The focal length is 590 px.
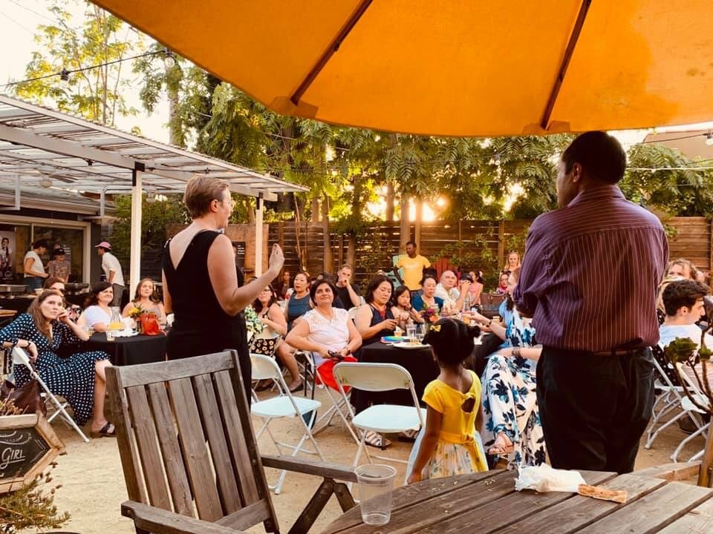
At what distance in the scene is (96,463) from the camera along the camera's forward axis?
453 cm

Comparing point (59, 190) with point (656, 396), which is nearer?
point (656, 396)

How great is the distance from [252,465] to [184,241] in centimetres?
111

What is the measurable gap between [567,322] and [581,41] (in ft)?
3.17

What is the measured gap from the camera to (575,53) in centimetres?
207

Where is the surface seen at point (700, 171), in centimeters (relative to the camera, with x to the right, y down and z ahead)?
(883, -245, 1519)

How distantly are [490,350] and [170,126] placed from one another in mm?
14096

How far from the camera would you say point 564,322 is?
202 centimetres

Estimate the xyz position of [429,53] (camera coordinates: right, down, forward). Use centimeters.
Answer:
(25, -74, 204)

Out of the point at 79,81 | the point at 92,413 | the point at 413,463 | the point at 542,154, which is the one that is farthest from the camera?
the point at 79,81

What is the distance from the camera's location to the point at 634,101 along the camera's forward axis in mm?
2129

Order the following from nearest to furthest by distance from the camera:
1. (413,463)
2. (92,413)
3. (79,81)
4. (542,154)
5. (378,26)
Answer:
(378,26) → (413,463) → (92,413) → (542,154) → (79,81)

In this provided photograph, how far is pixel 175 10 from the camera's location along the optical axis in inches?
62.2

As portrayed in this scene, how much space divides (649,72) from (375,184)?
43.8 ft

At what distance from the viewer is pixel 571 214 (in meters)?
2.08

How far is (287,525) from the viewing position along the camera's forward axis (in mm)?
3512

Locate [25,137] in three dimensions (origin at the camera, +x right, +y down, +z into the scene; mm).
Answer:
(-4306, -1687, 7707)

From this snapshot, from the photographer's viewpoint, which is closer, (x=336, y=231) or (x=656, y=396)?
(x=656, y=396)

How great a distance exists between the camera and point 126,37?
22.8m

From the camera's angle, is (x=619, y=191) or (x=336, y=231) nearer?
(x=619, y=191)

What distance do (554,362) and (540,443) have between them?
202cm

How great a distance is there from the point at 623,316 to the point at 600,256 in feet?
0.70

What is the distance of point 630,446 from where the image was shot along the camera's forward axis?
81.0 inches
